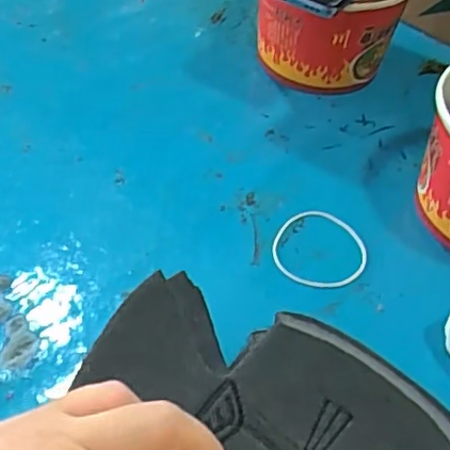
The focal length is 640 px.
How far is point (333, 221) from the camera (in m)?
0.382
